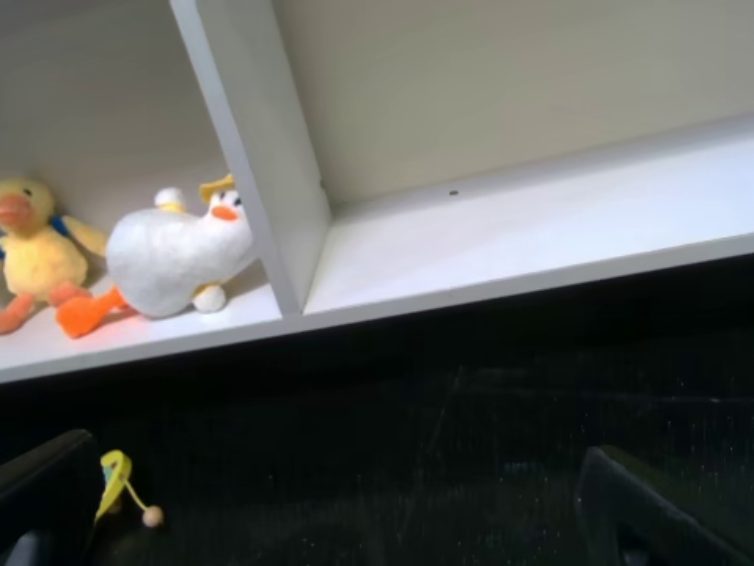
Question: If I poke the white plush duck near (176, 253) on its left side, will it slide toward the centre of the photo?
(a) yes (b) no
Answer: a

Question: Suppose a camera move to centre the white plush duck near (176, 253) is too large. Which side of centre will the white plush duck near (176, 253) end up on, left or right?
(a) right (b) left
Answer: a

Question: Which edge of the yellow plush duck near (43, 261), right or left as the camera sees it, should a person grab to hold it at the end farthest from the gripper?
(a) right (b) left
Answer: b

